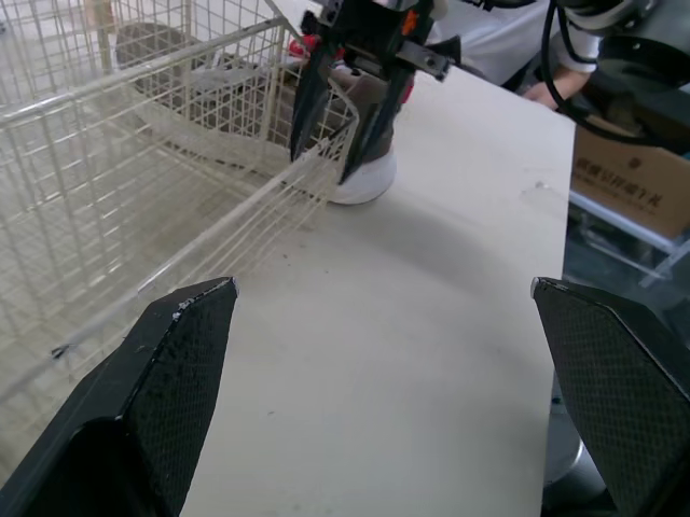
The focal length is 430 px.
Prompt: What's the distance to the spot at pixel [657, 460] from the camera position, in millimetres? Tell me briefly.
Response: The camera sees the spot at pixel [657, 460] at a depth of 61 millimetres.

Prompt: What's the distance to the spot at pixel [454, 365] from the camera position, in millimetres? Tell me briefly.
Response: The camera sees the spot at pixel [454, 365] at a depth of 290 millimetres.

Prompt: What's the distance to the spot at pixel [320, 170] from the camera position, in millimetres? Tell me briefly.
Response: The camera sees the spot at pixel [320, 170] at a depth of 309 millimetres.

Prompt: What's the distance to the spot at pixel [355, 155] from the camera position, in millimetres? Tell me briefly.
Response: The camera sees the spot at pixel [355, 155] at a depth of 282 millimetres.

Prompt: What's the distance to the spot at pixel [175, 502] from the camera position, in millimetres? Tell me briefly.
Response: The camera sees the spot at pixel [175, 502] at a depth of 66 millimetres.

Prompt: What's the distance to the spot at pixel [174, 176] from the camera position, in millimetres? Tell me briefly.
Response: The camera sees the spot at pixel [174, 176] at a depth of 338 millimetres.

